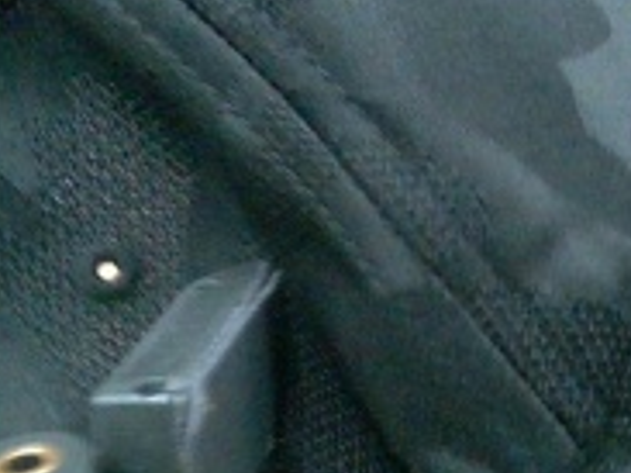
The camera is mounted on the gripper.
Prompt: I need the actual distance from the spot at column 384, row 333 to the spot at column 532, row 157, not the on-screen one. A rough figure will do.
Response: 1 inch

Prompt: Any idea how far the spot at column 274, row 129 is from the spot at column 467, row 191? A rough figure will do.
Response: 1 inch

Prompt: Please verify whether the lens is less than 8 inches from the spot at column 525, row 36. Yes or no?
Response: Yes

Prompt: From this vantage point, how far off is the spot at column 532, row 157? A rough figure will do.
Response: 3 inches

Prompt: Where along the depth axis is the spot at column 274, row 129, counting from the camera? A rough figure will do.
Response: 4 inches

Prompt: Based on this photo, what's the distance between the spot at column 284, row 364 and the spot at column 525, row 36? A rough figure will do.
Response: 2 inches

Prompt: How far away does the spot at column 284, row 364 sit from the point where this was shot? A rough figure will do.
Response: 4 inches

